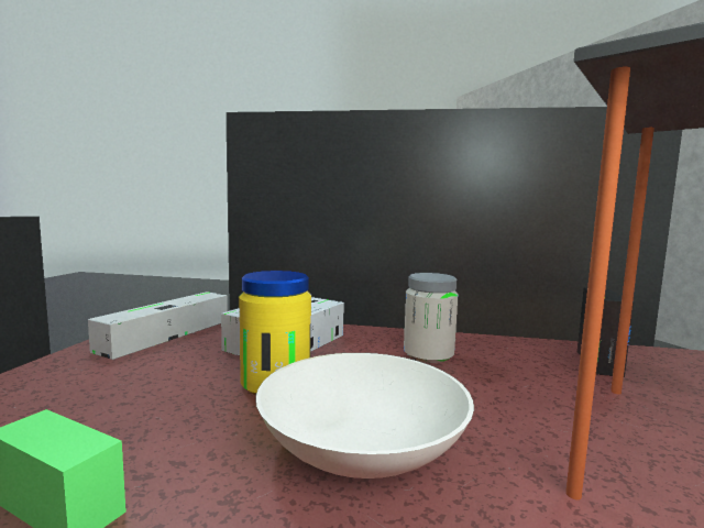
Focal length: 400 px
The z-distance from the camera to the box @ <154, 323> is 50.6 cm.
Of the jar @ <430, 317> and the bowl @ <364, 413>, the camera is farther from the jar.
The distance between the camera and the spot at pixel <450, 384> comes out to 32.7 cm.
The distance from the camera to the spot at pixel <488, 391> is 40.5 cm.
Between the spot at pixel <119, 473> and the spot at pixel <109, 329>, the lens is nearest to the spot at pixel <119, 473>.
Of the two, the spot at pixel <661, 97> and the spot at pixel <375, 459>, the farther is the spot at pixel <661, 97>.
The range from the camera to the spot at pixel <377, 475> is 24.3 cm.
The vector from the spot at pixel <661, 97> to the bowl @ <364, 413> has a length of 32.0 cm.
